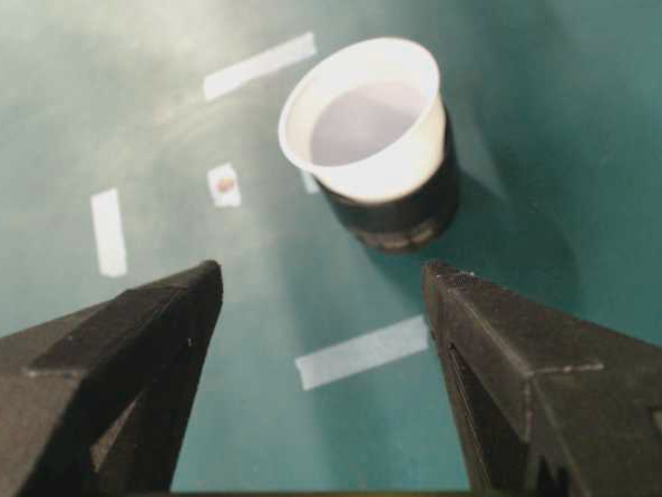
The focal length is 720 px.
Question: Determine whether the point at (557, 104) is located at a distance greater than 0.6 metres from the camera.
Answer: nope

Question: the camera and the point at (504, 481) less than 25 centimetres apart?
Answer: yep

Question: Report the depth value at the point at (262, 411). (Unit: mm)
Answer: The depth is 380 millimetres.

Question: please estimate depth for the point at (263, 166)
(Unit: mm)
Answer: 444 millimetres.

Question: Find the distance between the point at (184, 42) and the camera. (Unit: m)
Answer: Somewhere near 0.505 metres.

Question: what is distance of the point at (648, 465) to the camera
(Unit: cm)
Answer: Maybe 7.7 centimetres.

